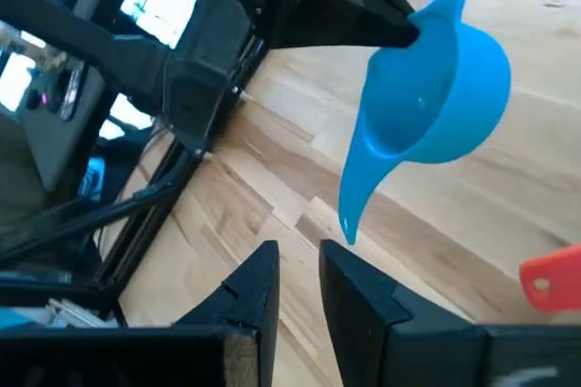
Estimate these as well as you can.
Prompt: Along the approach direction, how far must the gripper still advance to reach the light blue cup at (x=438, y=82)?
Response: approx. 8.3cm

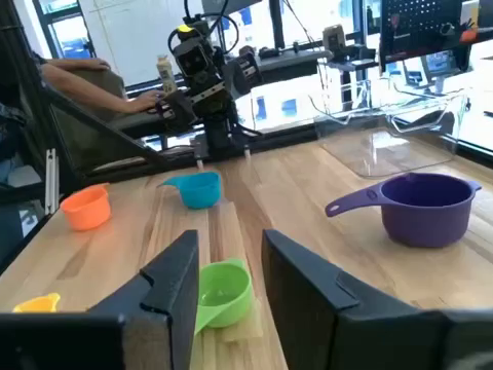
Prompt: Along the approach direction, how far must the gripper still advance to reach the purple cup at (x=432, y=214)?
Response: approx. 20.1cm

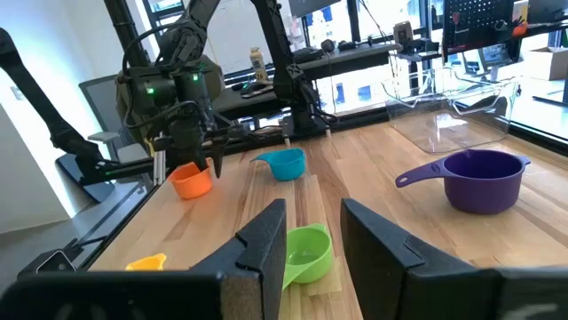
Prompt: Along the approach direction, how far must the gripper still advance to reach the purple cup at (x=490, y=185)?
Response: approx. 20.1cm

